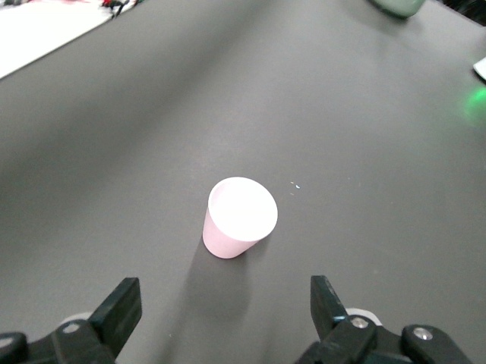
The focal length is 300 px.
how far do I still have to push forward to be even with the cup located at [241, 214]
Roughly 18.8 cm ahead of the tips.

